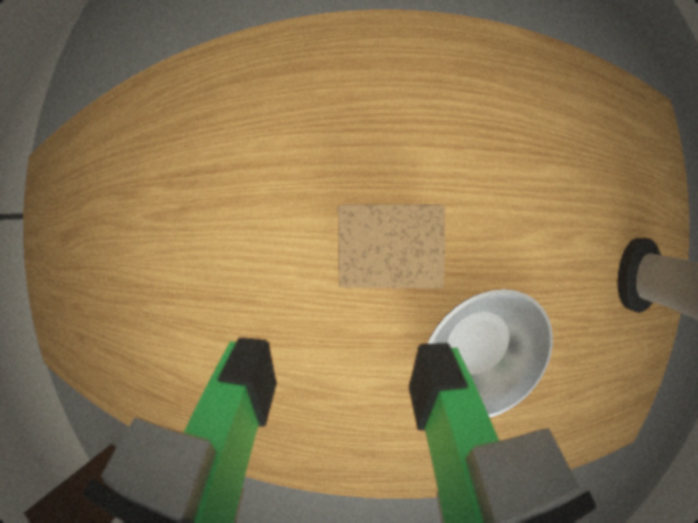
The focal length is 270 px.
Q: What's the range from the camera to the box near 391,245?
A: 164 mm
Q: How far away does point 323,18 sit from the point where this was shot?
A: 211 mm
Q: I'd like the distance from the camera to the bowl near 499,345.
A: 223 mm
Q: Looking at this photo, what's the depth of point 262,198?
A: 240 mm
